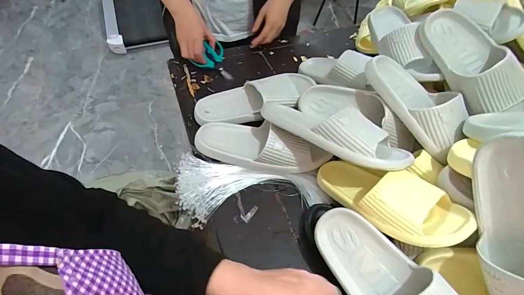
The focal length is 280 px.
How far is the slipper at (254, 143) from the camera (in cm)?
56.9
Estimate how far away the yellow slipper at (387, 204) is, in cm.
45.2
